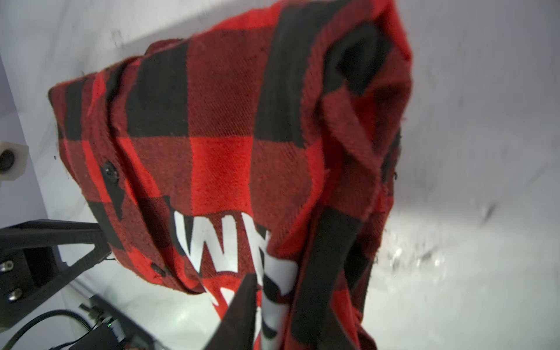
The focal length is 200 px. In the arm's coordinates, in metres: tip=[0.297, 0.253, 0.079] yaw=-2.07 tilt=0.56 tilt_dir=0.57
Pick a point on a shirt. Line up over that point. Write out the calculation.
Shirt: at (227, 152)
Going straight down, the gripper lands at: (315, 226)
Gap right in the picture ≈ -0.020 m
Gap up in the picture ≈ 0.059 m
Picture right, in the arm's axes = (cos(yaw), sin(yaw)) = (cos(-2.07), sin(-2.07)) = (-0.479, -0.878)
Picture up, in the arm's axes = (-sin(yaw), cos(yaw)) = (0.878, -0.479)
Move = gap right × picture right + gap up × picture up = -0.020 × (-0.479, -0.878) + 0.059 × (0.878, -0.479) = (0.061, -0.011) m
Target = tip + move = (0.297, 0.253) + (0.061, -0.011) = (0.358, 0.242) m
Length of the move = √(0.061² + (-0.011)²) = 0.062 m
Lined up to begin with (within 0.02 m)? 0.062 ≥ 0.02, so no
